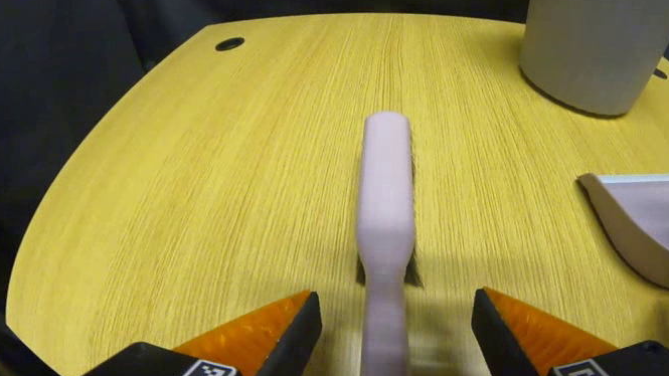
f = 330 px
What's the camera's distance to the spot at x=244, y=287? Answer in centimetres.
21.4 cm
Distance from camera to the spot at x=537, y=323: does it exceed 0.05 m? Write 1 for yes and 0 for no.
1
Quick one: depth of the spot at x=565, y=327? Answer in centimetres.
8.6 cm
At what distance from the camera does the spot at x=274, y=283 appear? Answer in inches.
8.4 in
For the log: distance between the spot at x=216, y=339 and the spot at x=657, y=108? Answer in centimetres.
55.8 cm
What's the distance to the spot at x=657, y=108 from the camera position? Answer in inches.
10.3 in
